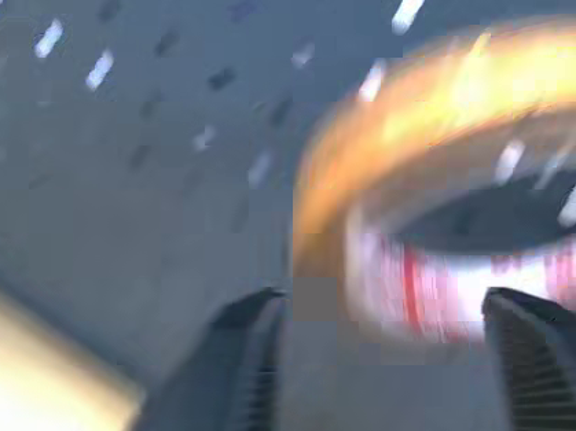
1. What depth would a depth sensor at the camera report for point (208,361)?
7.1 centimetres.
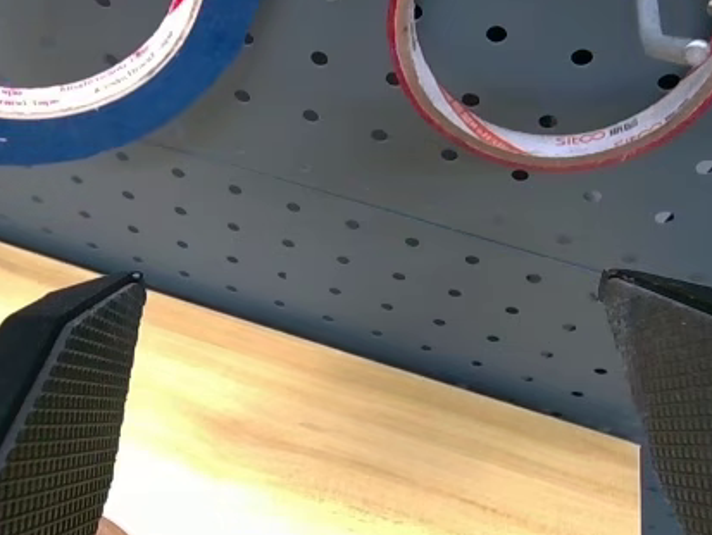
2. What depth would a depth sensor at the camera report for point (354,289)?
29.3 centimetres.
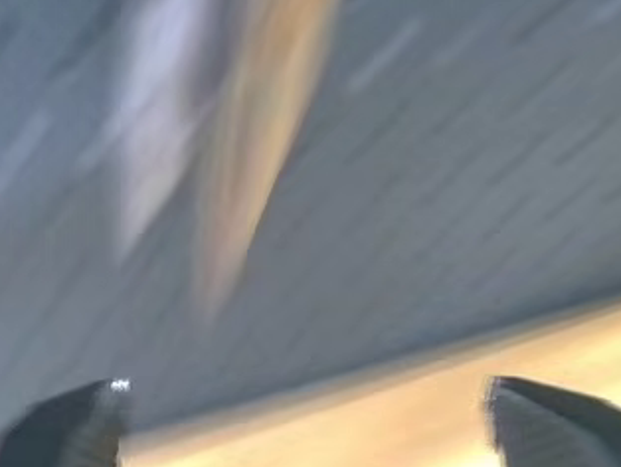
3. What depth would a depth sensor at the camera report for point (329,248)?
24.6 centimetres.
